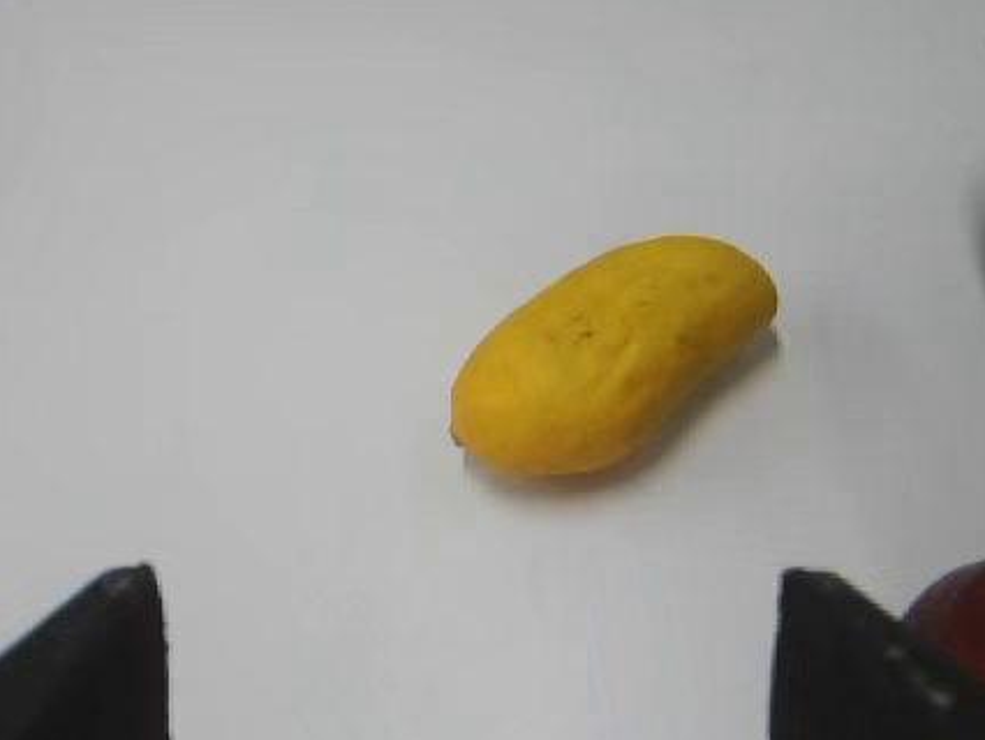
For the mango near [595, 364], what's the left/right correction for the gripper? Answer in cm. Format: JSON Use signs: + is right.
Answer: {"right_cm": 4.5}
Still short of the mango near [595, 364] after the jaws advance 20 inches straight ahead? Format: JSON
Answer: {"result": false}
